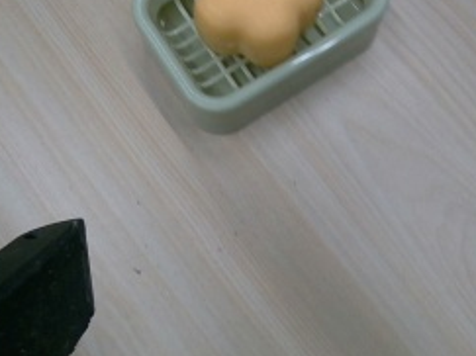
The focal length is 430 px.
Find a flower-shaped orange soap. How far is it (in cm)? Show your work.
Position in the image: (255, 6)
Edge pixels: (194, 19), (314, 19)
Span in the image = 314 − 194 = 120 px
Physical span ≈ 5.8 cm
Distance from the camera = focal length × physical span / span in the image = 430 × 5.8 / 120 = 20.8 cm
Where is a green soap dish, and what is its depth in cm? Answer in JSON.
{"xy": [234, 90], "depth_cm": 22.8}
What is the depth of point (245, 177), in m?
0.237
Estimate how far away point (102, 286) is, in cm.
22.7
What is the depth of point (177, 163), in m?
0.238
